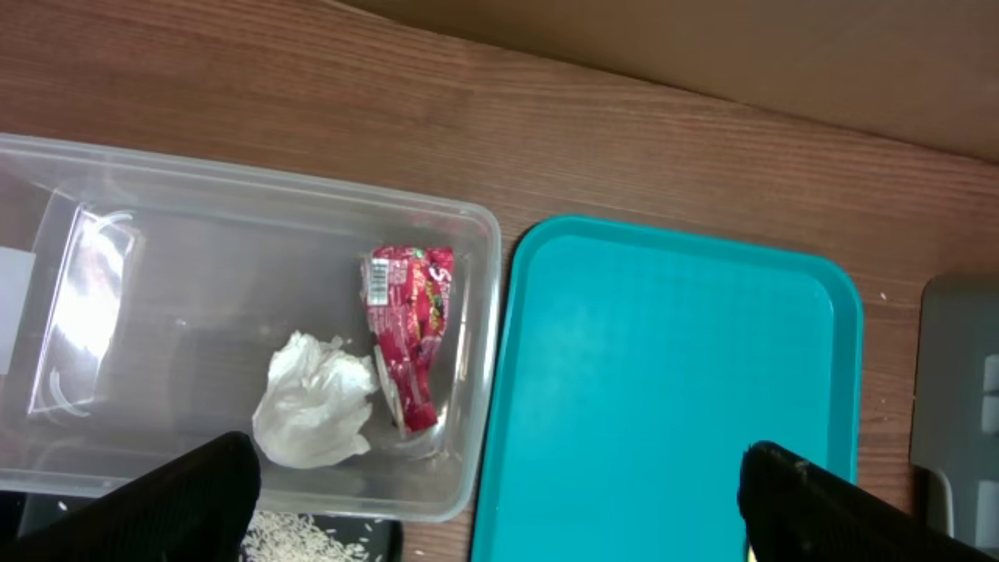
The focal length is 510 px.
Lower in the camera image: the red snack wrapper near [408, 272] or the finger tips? the finger tips
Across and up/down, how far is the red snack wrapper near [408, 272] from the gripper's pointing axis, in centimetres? left: 6.8 cm, down: 8.5 cm
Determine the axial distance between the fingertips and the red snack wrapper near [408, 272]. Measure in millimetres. 266 mm
